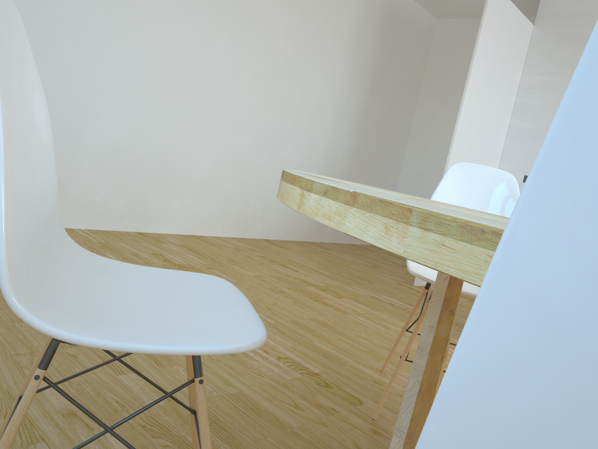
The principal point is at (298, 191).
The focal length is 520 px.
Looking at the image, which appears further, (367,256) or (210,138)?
(367,256)

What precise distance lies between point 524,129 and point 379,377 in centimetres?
333

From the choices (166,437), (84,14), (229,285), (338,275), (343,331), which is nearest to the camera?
(229,285)

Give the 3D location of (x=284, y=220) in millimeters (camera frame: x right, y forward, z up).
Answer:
(-133, 4796, -262)

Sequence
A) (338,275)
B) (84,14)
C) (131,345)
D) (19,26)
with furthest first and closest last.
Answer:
1. (338,275)
2. (84,14)
3. (19,26)
4. (131,345)

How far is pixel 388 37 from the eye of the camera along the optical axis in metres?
5.36

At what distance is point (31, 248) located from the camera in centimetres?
85

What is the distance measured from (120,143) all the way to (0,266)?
3.01 m

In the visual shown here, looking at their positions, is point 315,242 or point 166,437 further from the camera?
point 315,242

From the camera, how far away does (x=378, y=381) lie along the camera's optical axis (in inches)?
77.9

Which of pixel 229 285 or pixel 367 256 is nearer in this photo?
pixel 229 285

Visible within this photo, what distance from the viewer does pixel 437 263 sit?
63cm

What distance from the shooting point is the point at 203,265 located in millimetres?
3175

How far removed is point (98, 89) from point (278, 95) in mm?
1587

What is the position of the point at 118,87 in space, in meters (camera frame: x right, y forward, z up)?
(-1.18, 3.38, 0.68)

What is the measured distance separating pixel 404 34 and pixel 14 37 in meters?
5.21

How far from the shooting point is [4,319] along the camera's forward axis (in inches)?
69.7

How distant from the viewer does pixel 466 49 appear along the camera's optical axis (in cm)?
569

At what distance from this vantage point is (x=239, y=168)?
4.27 m

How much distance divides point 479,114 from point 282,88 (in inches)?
64.7

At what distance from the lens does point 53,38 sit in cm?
303

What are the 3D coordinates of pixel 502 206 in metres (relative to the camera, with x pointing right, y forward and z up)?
(0.79, 2.01, -0.06)

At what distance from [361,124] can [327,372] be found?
12.1ft
